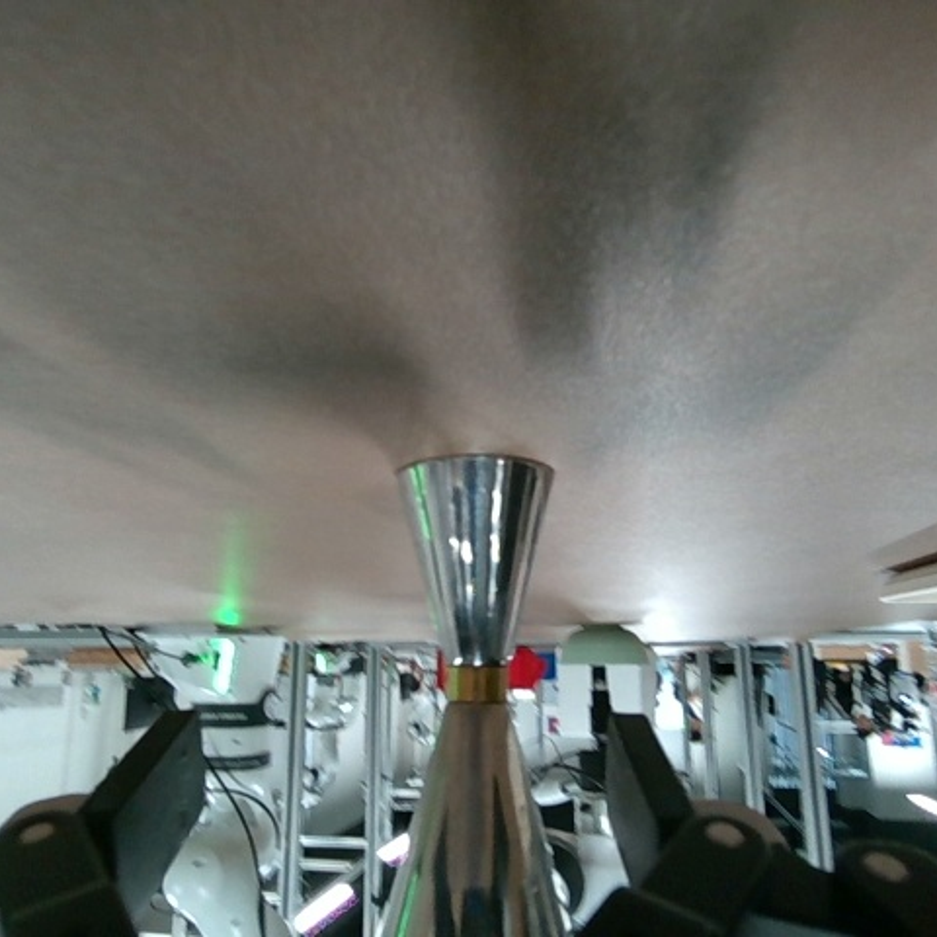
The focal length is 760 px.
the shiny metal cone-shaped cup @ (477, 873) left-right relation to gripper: right
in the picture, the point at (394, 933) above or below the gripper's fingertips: below
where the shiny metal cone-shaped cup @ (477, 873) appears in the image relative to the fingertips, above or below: below
